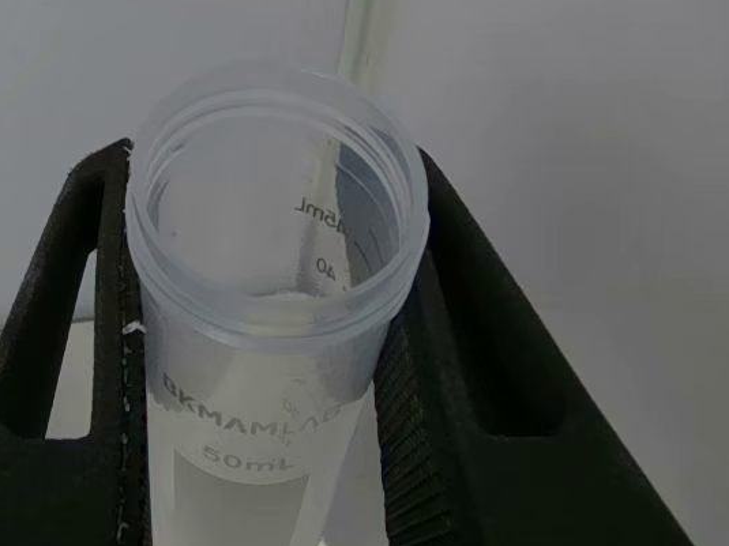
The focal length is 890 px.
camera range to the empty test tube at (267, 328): 13 cm
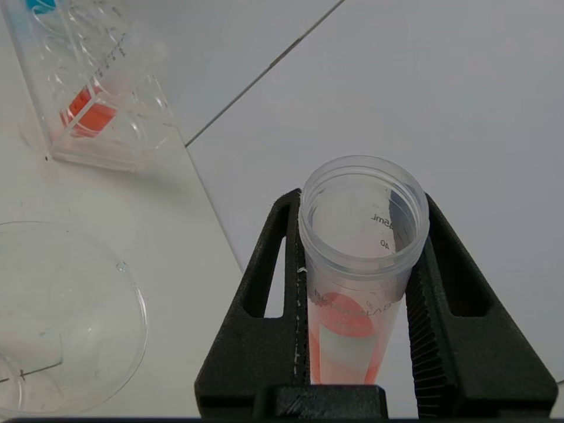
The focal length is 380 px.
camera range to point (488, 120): 31 cm
